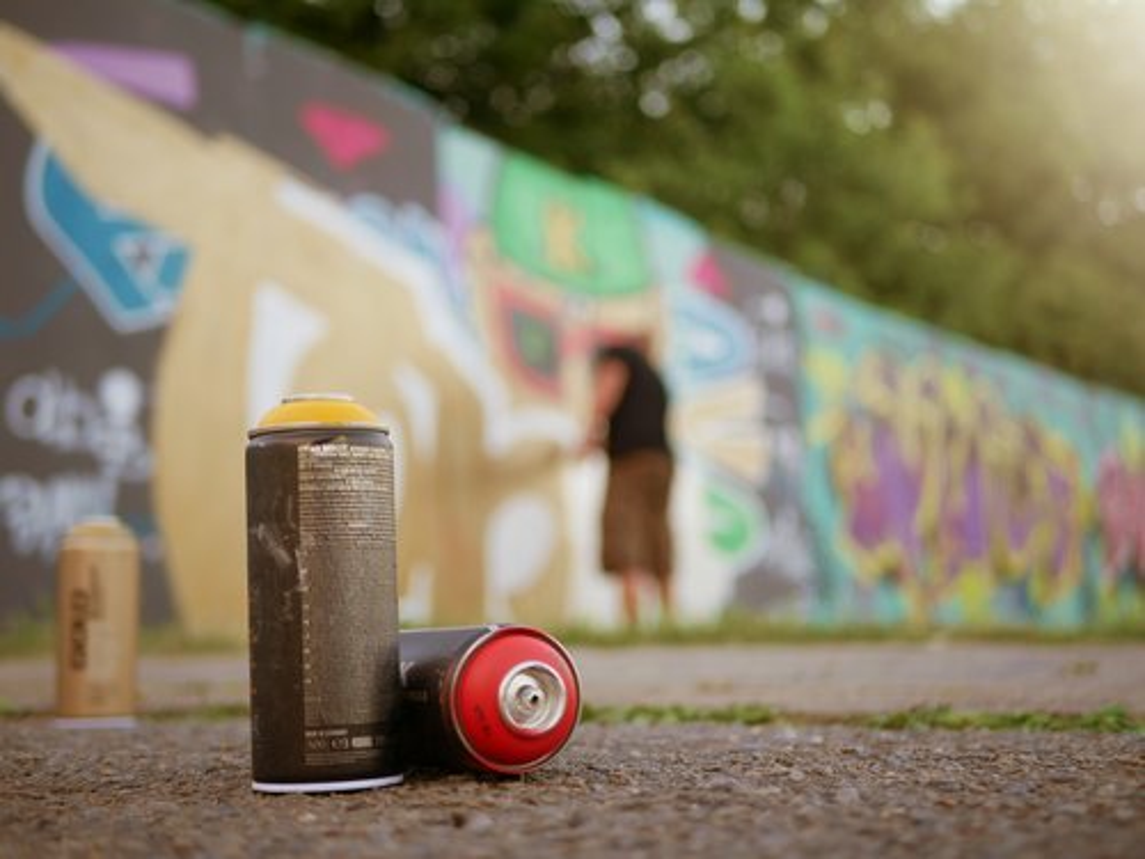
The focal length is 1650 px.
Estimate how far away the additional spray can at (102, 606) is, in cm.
133.5
